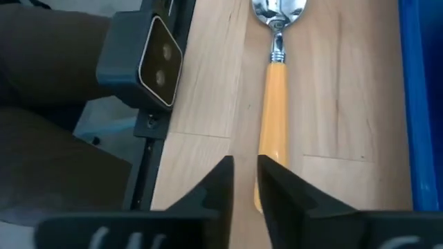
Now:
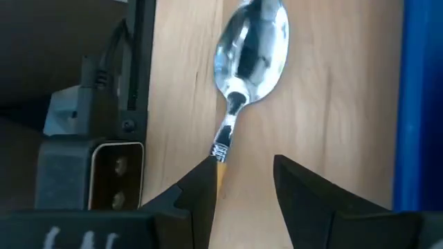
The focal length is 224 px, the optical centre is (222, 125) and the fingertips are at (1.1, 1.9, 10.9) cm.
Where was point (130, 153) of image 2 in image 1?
[173, 46]
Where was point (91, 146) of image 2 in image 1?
[151, 12]
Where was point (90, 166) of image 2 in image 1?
[149, 27]
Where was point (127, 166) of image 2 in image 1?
[171, 54]
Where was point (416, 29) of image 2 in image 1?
out of view
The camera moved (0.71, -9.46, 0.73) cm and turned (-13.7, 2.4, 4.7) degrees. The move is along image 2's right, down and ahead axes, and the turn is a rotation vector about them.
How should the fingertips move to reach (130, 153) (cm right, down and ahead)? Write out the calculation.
Same point in image 1: (173, 46)
Lens distortion: small
With the camera's turn undone = (173, 46) rotated by (13.7, -2.4, -4.7) degrees = (147, -17)
Disparity in y = -17 − 153 = -170 px
Pixels from centre = -17 − 125 = -142 px
Depth = (focal length × move down − pixels from centre × move ahead) ÷ disparity = (224 × (-9.46) − (-142) × 0.73) ÷ (-170) = (-2119.04 − (-103.66)) ÷ (-170) = -2015.38 ÷ (-170) = 11.9 cm
Right of the camera = (x − centre x) × depth ÷ focal length = (130 − 222) × 11.9 ÷ 224 = -4.9 cm
Down from the camera = (y − centre y) × depth ÷ focal length = (153 − 125) × 11.9 ÷ 224 = 1.5 cm
Offset = (right, down, depth) − fingertips = (-4.9, 1.5, 11.9) − (1.1, 1.9, 10.9) = (-6.0, -0.4, 1.0) cm
If I closed now, would that point be between the fingertips? no
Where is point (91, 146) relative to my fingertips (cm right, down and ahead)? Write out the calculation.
Same point in image 1: (151, 12)
Lens distortion: small
With the camera's turn undone = (151, 12) rotated by (13.7, -2.4, -4.7) degrees = (114, -60)
Disparity in y = -60 − 146 = -206 px
Pixels from centre = -60 − 125 = -185 px
Depth = (focal length × move down − pixels from centre × move ahead) ÷ disparity = (224 × (-9.46) − (-185) × 0.73) ÷ (-206) = (-2119.04 − (-135.05)) ÷ (-206) = -1983.99 ÷ (-206) = 9.6 cm
Right of the camera = (x − centre x) × depth ÷ focal length = (91 − 222) × 9.6 ÷ 224 = -5.6 cm
Down from the camera = (y − centre y) × depth ÷ focal length = (146 − 125) × 9.6 ÷ 224 = 0.9 cm
Offset = (right, down, depth) − fingertips = (-5.6, 0.9, 9.6) − (1.1, 1.9, 10.9) = (-6.7, -1.0, -1.3) cm
If I closed now, would that point be between the fingertips? no
